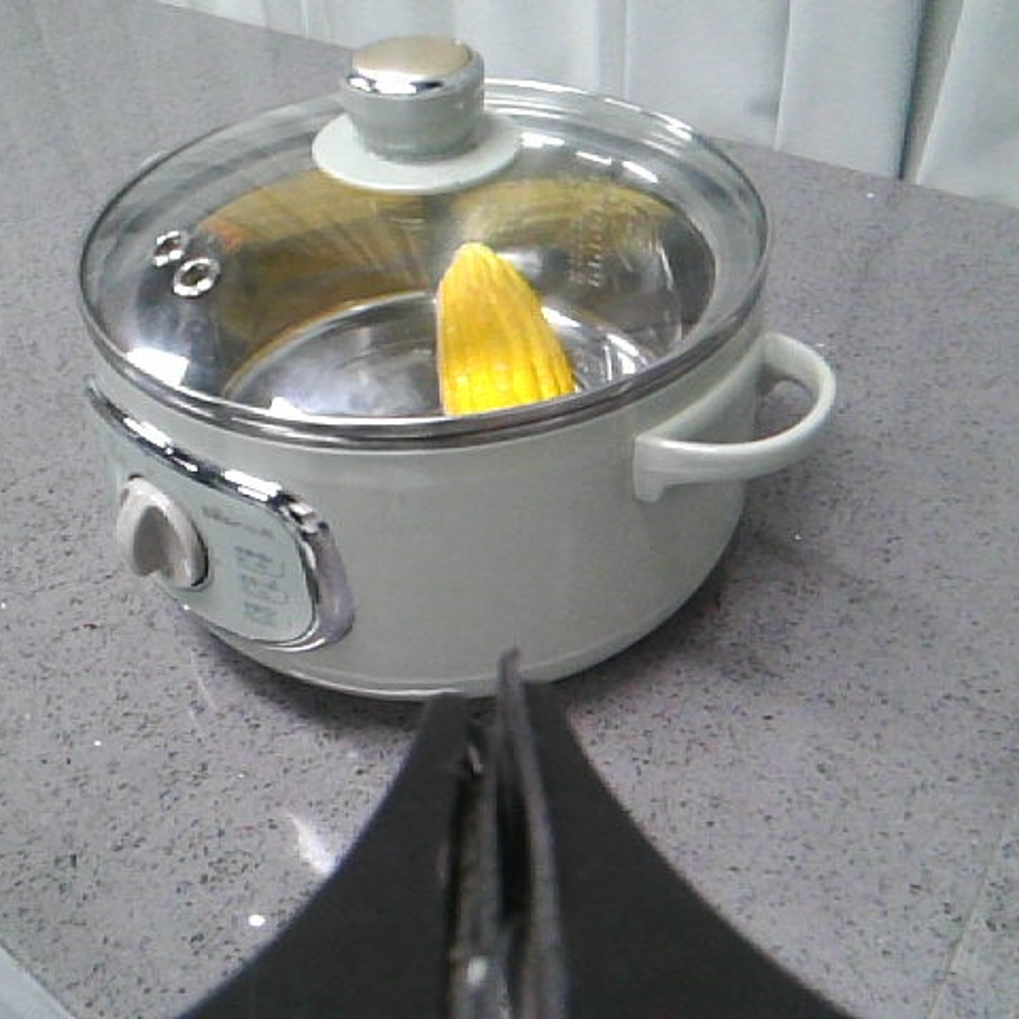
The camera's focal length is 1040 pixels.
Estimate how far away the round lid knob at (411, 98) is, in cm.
33.4
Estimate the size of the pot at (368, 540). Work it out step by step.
Physical span ≈ 24.4 cm
Edge pixels: (122, 549), (761, 204)
Span in pixels = sqrt((761 - 122)^2 + (549 - 204)^2) = 726 px
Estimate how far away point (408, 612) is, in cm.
32.6
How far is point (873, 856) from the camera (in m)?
0.335
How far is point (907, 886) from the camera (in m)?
0.327
